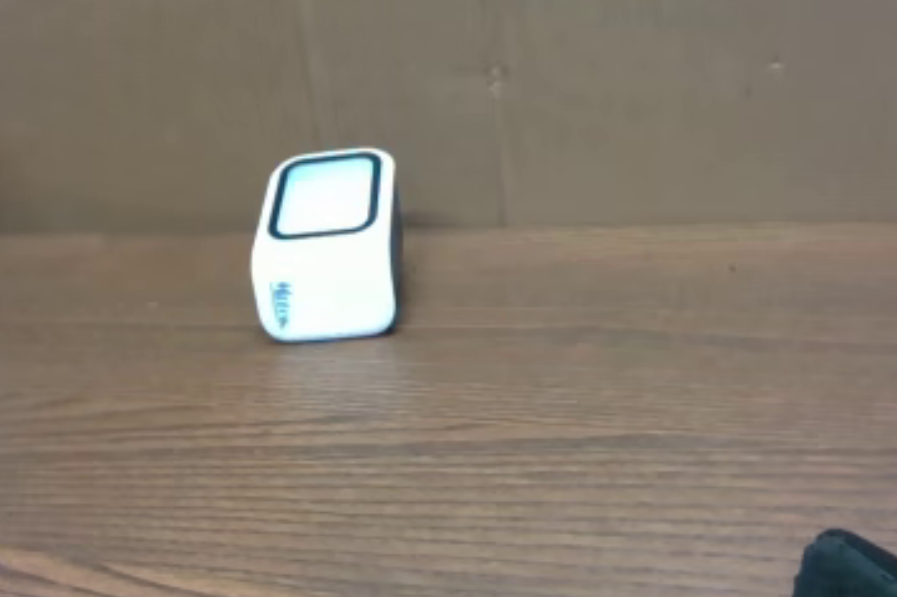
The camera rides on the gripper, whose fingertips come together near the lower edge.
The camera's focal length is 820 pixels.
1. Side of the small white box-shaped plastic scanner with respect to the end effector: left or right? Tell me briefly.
Left, I think.
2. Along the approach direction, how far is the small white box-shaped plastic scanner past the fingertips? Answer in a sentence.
That'd be 421 millimeters.
